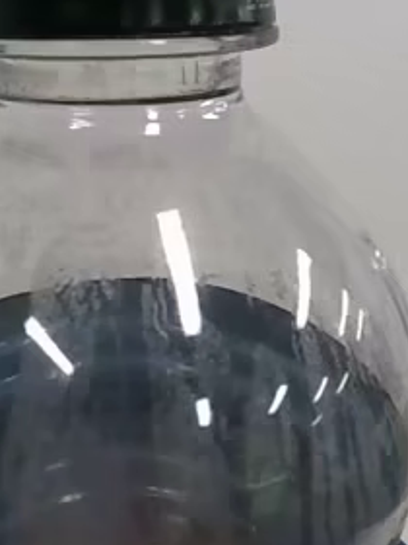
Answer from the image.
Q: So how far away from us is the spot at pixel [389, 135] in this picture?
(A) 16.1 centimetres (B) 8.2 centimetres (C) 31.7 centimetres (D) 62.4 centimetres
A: (C)
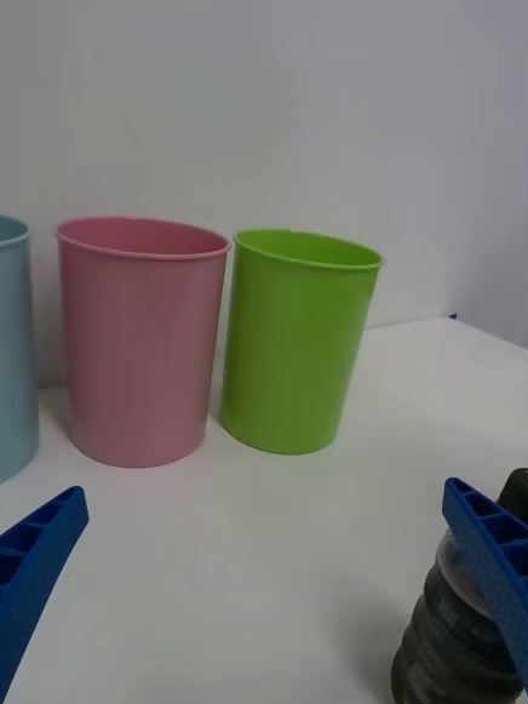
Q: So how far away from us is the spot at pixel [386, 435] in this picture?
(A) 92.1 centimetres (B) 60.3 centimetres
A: (B)
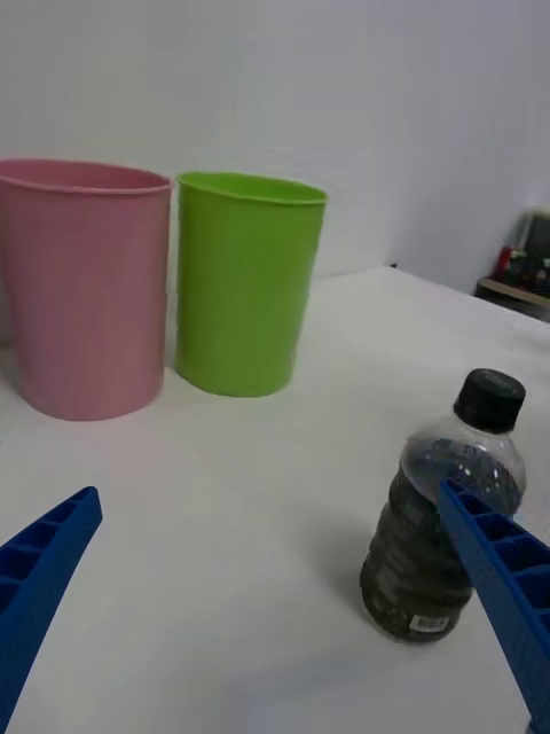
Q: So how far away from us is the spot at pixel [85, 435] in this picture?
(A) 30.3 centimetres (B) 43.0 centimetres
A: (B)
